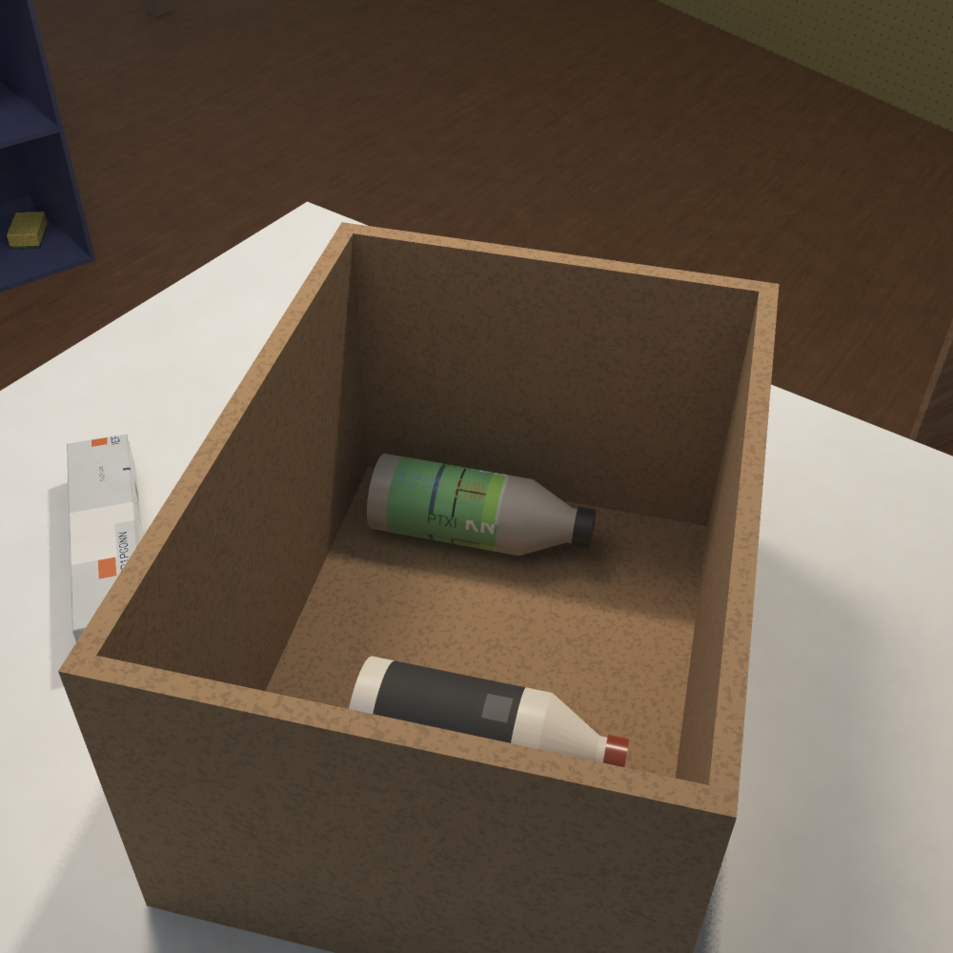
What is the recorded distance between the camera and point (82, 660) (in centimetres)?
51.4

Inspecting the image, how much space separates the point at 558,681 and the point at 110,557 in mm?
326

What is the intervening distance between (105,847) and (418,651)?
0.235 m

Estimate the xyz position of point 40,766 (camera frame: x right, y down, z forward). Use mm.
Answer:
(-277, 184, 725)

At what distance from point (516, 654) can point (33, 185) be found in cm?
237.6

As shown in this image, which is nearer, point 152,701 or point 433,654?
point 152,701

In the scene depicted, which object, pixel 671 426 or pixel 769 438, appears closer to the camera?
pixel 671 426

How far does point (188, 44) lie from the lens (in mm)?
3517

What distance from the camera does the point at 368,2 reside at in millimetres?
3791

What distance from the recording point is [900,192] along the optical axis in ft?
9.570

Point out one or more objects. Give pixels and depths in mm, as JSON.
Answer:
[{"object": "box", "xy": [100, 520], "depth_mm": 833}]

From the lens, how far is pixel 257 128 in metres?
3.115

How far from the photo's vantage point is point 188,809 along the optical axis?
0.568m

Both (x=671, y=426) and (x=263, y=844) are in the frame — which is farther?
(x=671, y=426)

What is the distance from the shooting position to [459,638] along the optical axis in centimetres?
80.3

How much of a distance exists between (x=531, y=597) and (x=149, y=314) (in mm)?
499

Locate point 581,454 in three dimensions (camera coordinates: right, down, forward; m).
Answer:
(0.080, -0.017, 0.869)

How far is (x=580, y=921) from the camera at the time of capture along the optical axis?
550mm
